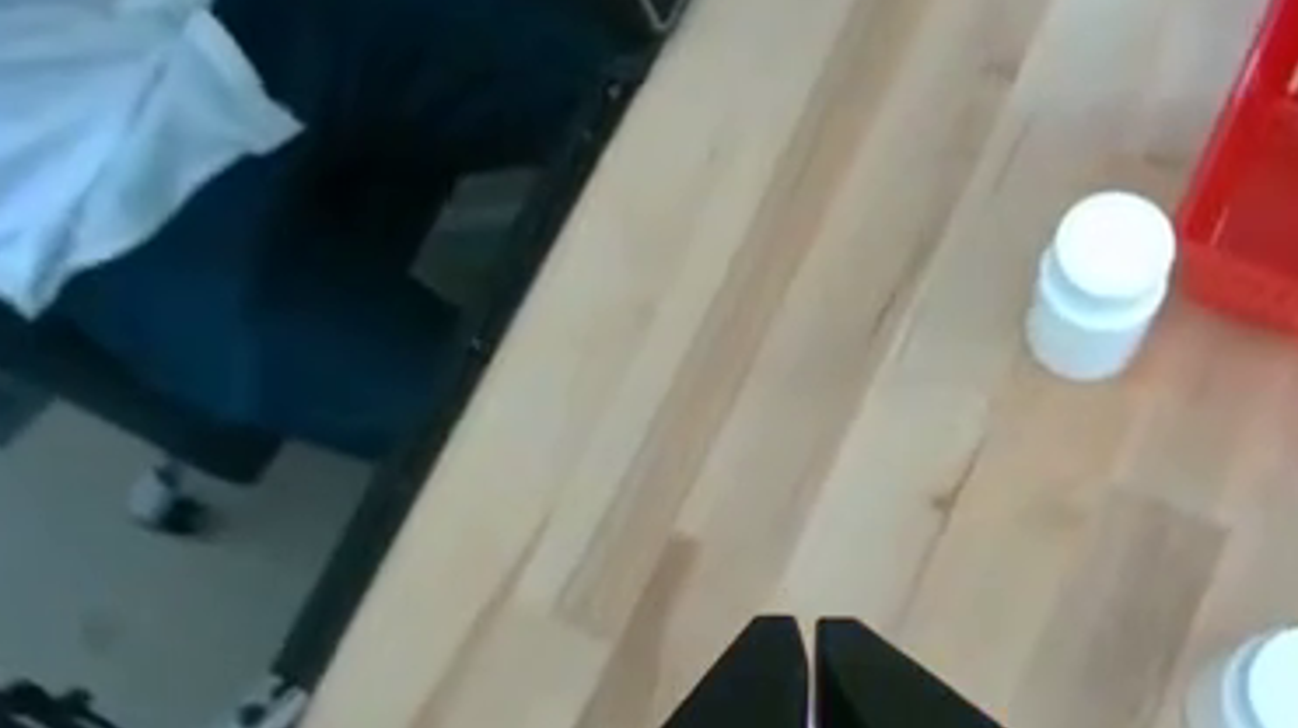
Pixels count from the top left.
width of the bottle @ (1103,267)?
A. 4.0 cm
B. 8.2 cm
C. 5.7 cm
D. 2.8 cm
A.
